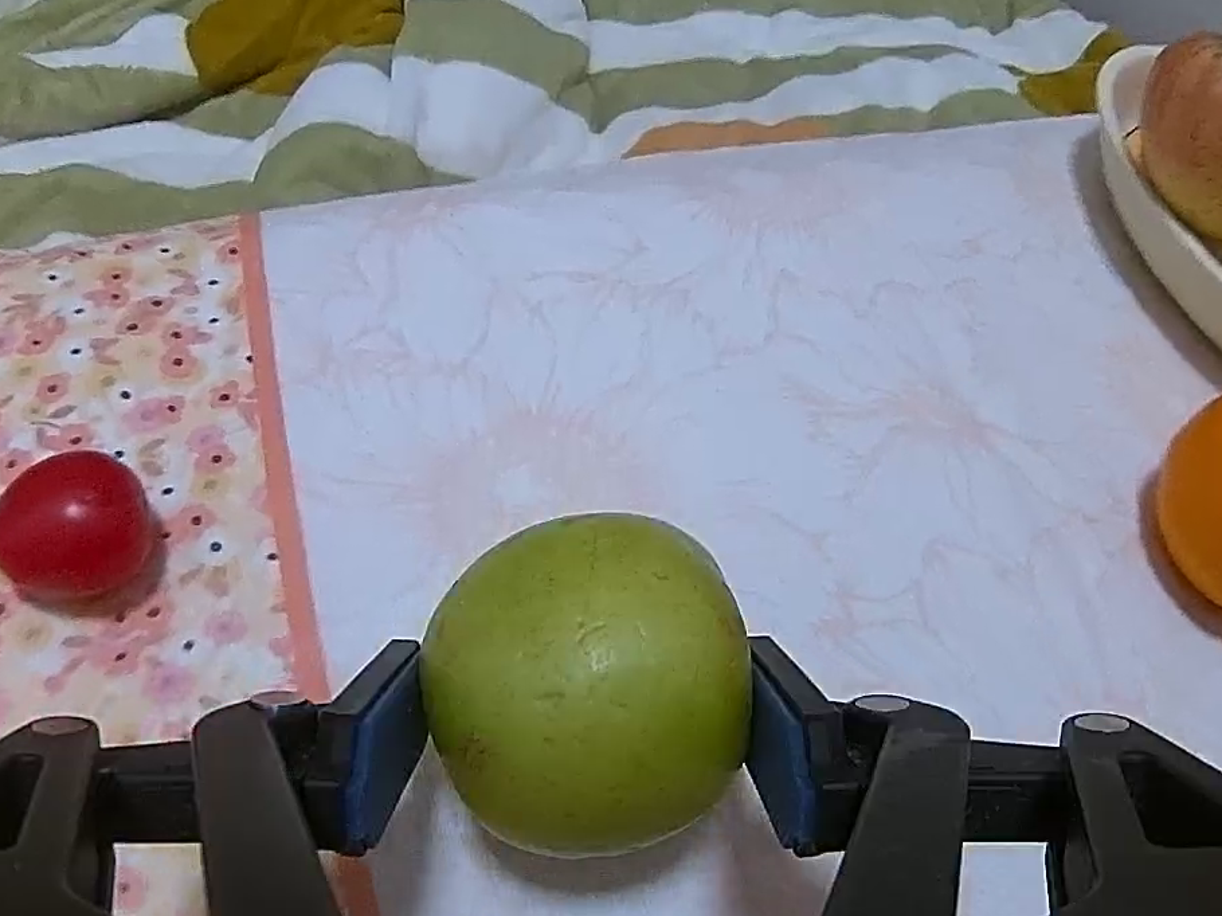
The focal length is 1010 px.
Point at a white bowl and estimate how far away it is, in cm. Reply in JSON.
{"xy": [1194, 273], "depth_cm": 26.3}
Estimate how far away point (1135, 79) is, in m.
0.325
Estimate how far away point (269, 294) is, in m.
0.242
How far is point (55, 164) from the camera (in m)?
0.520
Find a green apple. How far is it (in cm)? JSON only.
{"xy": [590, 654], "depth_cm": 12.5}
